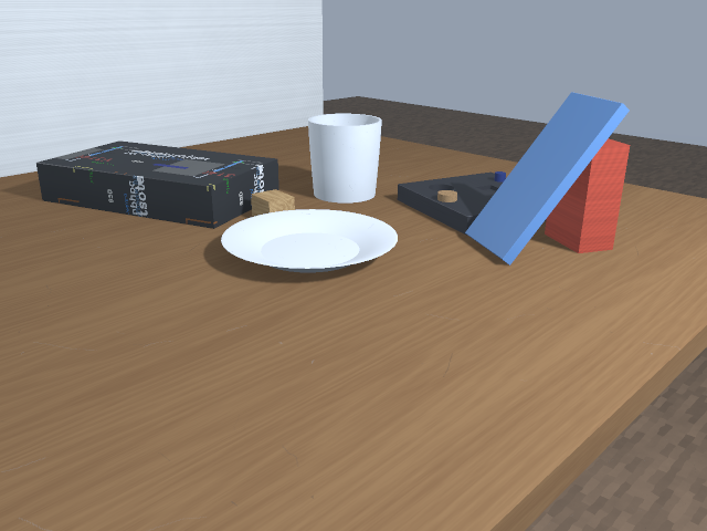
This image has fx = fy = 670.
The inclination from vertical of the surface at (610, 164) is 0°.
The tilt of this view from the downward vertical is 68°.
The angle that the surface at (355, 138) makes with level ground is 87°.
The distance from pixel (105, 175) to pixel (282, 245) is 25.2 cm.
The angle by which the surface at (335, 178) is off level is 86°.
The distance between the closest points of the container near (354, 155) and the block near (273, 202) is 6.8 cm.
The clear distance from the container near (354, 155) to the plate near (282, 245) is 8.9 cm.
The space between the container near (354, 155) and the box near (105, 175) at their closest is 4.2 cm.
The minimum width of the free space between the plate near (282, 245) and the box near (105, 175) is 4.4 cm.
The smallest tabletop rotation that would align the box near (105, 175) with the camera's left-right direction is 23°.
